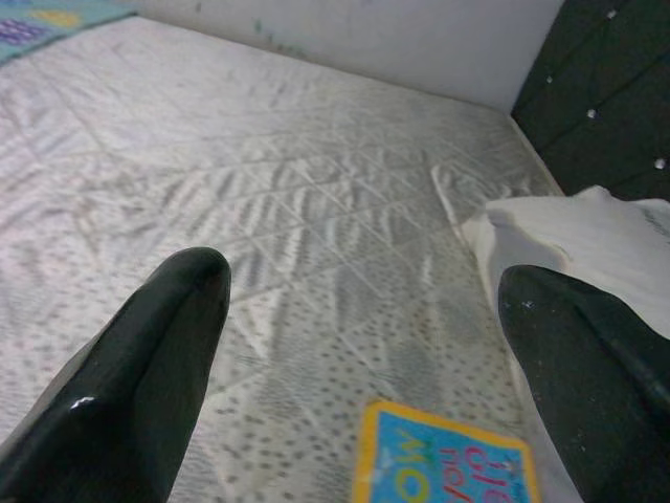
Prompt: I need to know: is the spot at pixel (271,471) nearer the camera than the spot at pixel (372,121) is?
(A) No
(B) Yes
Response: B

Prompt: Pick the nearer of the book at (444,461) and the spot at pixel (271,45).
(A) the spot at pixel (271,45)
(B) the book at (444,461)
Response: B

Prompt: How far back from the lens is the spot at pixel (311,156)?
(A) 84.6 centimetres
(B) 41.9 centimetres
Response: A

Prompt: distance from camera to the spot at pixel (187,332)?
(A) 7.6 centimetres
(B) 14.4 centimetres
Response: A

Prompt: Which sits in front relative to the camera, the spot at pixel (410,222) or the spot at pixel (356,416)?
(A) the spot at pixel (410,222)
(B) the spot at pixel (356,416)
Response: B

